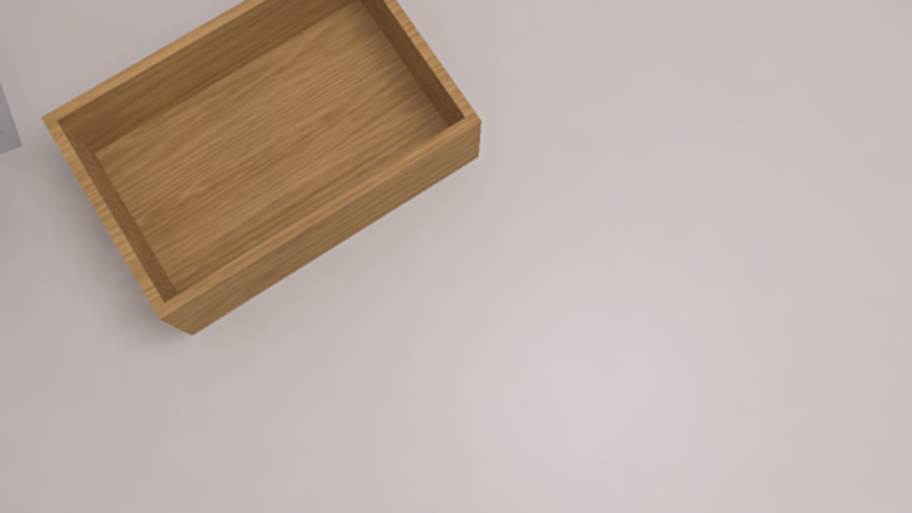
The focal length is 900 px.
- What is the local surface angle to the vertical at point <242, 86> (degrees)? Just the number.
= 90
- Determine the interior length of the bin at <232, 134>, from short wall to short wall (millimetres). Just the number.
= 153
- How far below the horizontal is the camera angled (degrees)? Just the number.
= 77
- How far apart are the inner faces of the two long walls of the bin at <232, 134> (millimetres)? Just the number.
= 98
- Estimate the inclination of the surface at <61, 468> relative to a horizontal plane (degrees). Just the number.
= 0
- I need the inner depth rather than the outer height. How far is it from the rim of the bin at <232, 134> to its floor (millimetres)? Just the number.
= 43
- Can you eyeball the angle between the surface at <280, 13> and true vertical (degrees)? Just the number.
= 0
